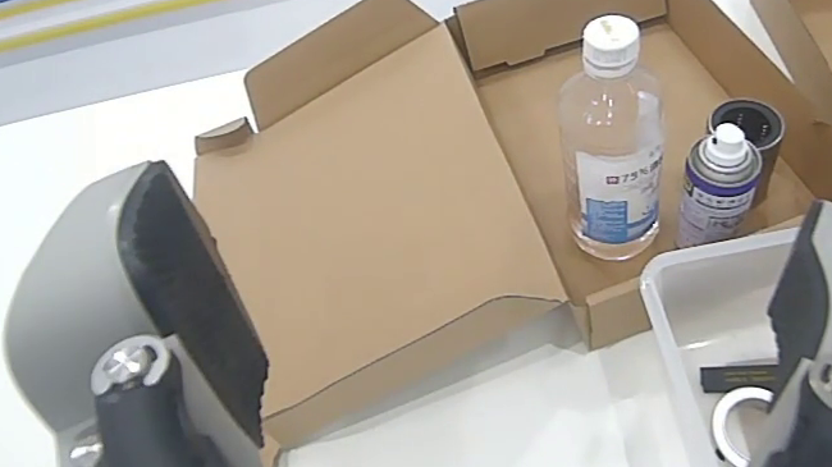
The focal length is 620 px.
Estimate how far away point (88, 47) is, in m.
2.270
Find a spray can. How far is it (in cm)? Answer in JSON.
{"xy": [725, 165], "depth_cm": 36.4}
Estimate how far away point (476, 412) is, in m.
0.393
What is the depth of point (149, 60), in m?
2.153
